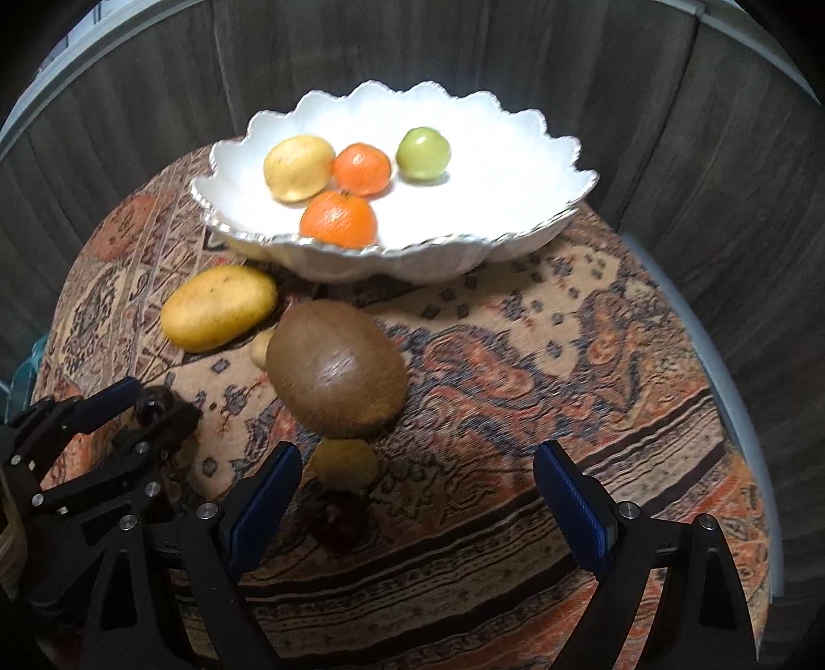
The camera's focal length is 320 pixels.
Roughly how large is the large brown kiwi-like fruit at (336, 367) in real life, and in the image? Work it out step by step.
Physical size: about 4.8 cm
Endpoints: (289, 409), (380, 330)
Size in pixels = sqrt((380 - 289)^2 + (409 - 330)^2) = 121 px
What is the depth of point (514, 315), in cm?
18.2
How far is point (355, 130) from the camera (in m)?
0.26
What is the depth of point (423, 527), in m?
0.12
